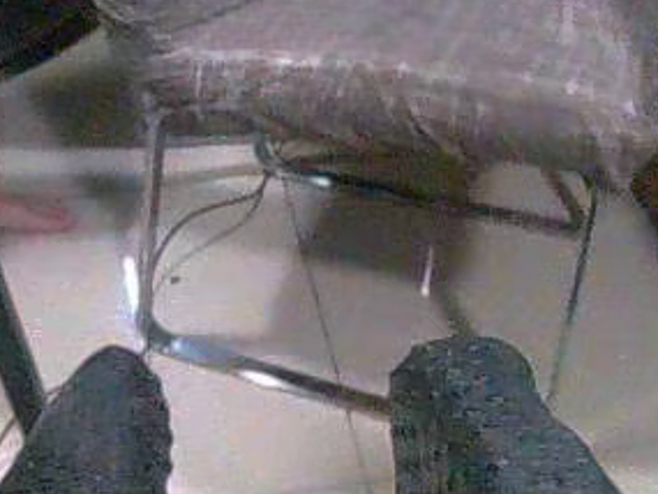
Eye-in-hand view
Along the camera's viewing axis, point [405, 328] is 108.1 cm out.
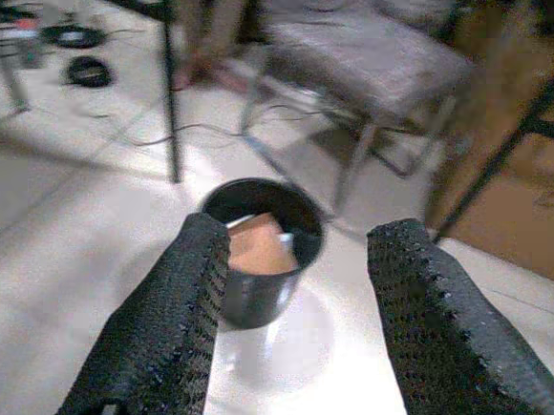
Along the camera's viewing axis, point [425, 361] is 7.1 cm out.
